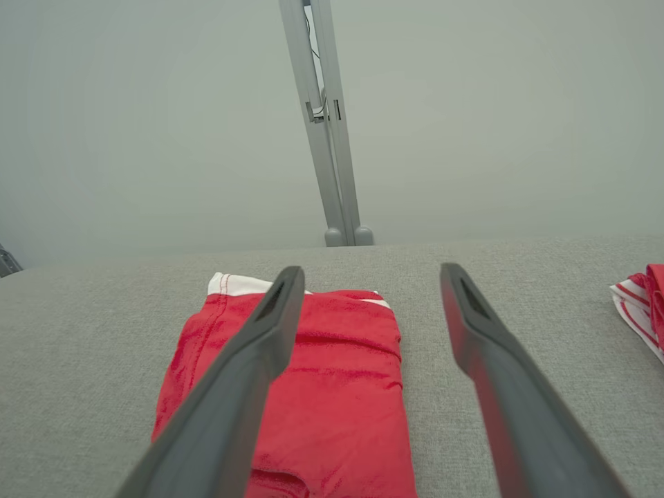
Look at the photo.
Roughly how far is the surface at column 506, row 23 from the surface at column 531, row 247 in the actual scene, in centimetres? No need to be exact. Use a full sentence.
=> Going straight from the surface at column 506, row 23 to the surface at column 531, row 247 covers 37 centimetres.
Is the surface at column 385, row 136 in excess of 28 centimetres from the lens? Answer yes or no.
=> Yes
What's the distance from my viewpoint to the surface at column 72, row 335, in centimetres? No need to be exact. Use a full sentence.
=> The surface at column 72, row 335 appears at a camera distance of 38 centimetres.
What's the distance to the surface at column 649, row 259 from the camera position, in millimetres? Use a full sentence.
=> The surface at column 649, row 259 sits 335 millimetres from the camera.
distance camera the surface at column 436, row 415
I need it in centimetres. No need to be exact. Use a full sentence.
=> The camera sees the surface at column 436, row 415 at a depth of 23 centimetres.
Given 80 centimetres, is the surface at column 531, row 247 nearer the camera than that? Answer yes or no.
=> Yes
